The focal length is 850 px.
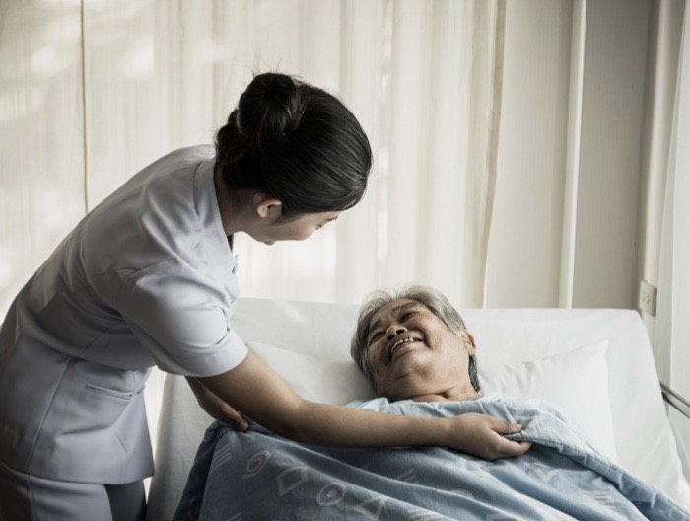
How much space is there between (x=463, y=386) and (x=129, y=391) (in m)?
0.79

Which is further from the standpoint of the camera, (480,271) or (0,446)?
(480,271)

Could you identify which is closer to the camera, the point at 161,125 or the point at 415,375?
the point at 415,375

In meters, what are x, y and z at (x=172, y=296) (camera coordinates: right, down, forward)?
(-0.28, 0.06, 1.38)

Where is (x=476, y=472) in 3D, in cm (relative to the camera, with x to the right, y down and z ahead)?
(25, 41, 164)

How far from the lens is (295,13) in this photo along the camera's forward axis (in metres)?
2.94

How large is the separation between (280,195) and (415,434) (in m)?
0.53

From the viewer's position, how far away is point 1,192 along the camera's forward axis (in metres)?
2.93

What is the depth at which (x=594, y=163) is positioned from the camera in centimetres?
312

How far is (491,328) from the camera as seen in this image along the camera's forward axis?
2.36 meters

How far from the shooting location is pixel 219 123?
9.81ft

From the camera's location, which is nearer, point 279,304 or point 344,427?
point 344,427

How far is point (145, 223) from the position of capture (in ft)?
4.67

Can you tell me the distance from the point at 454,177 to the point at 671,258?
849mm

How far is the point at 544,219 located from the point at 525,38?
68cm

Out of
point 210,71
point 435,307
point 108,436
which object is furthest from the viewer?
point 210,71

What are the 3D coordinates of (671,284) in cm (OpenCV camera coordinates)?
(100, 7, 260)

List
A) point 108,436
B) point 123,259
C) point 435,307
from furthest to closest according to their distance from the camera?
point 435,307 > point 108,436 > point 123,259

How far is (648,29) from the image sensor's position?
3035 millimetres

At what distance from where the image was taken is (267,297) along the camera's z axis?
313 centimetres

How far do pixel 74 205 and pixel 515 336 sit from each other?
5.26 ft

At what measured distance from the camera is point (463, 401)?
1886 mm

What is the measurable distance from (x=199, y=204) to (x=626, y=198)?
2.12m
